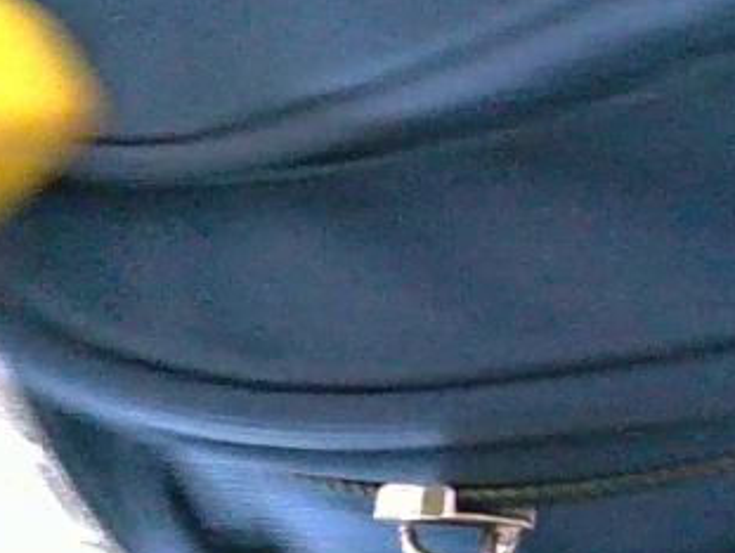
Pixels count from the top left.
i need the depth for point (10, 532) I'd say 223 mm.
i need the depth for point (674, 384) I'd say 87 mm.
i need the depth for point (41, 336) I'd say 107 mm.
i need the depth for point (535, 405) I'd say 90 mm.
